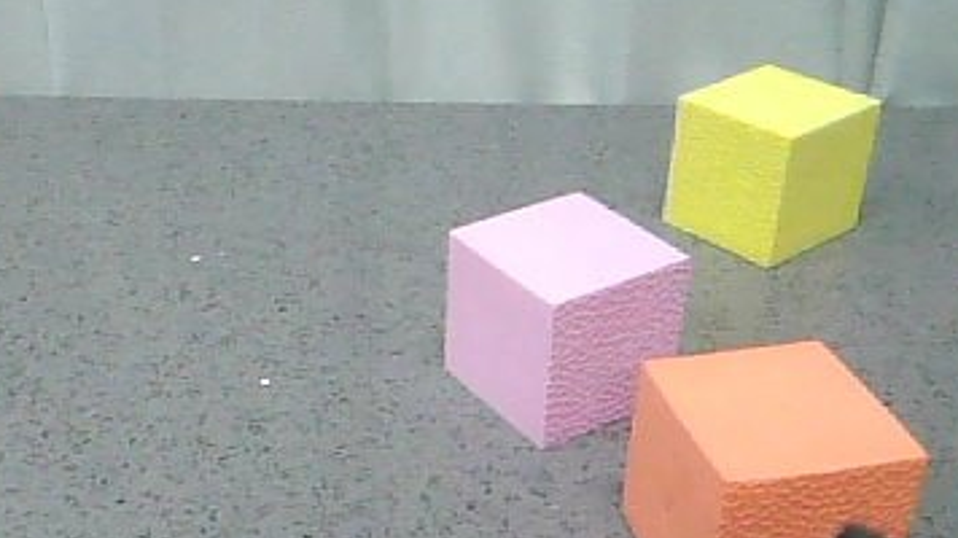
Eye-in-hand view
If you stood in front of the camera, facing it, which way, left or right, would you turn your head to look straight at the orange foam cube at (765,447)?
left
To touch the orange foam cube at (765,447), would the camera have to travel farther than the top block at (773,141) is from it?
no
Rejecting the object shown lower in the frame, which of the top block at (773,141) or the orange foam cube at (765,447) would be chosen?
the top block
